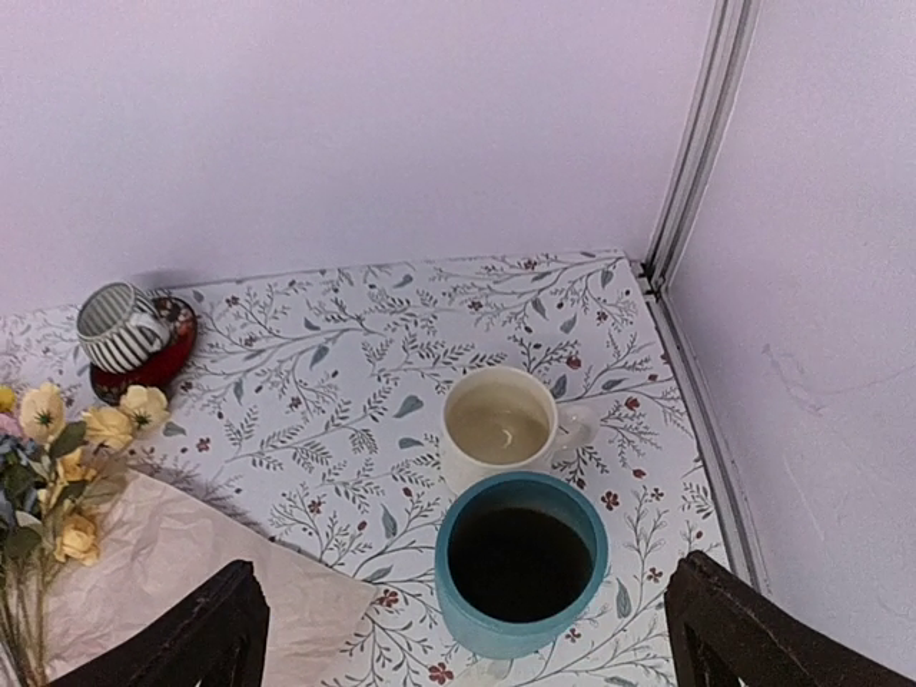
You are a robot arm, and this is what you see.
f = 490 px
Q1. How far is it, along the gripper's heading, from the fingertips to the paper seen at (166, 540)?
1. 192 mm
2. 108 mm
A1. 1

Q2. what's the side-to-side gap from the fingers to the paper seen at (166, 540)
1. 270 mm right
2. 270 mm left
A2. 2

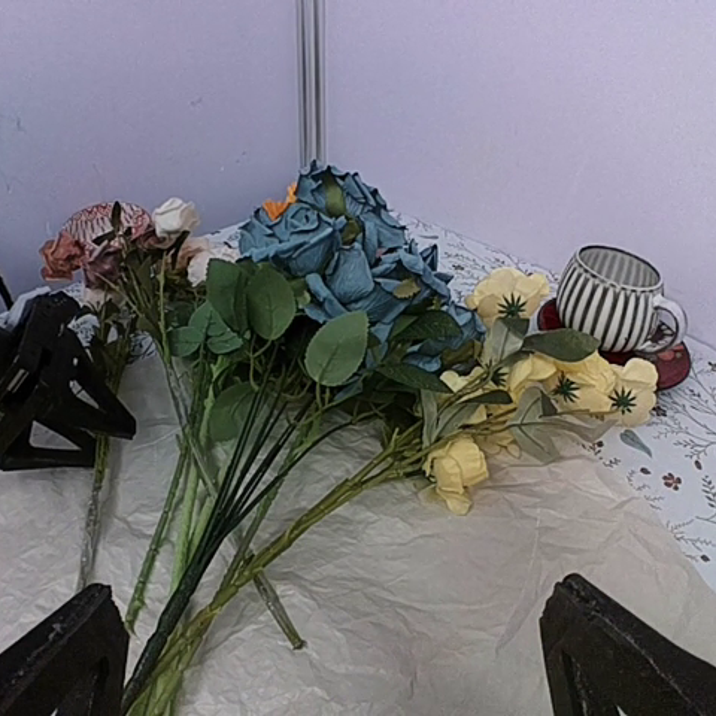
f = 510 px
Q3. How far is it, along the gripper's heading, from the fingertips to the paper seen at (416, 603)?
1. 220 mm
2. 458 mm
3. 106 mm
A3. 3

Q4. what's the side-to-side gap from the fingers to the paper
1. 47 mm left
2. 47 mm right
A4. 2

